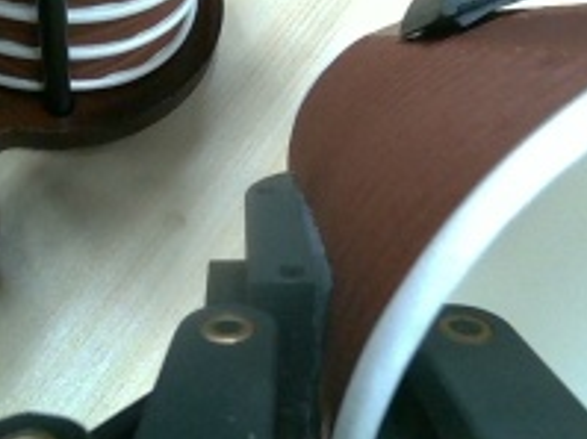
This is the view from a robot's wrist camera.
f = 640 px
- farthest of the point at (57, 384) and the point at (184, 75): The point at (184, 75).
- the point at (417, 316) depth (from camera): 0.065 metres.
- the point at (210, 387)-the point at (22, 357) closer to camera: The point at (210, 387).
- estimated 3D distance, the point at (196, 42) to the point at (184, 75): 0.013 metres.
